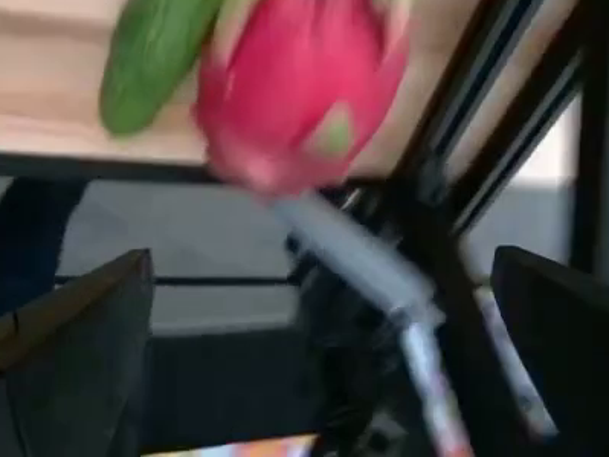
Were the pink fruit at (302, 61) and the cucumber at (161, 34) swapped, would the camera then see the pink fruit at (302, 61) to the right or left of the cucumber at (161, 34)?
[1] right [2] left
[2] left
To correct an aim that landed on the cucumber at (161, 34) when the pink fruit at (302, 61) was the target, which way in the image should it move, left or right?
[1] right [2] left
[1] right
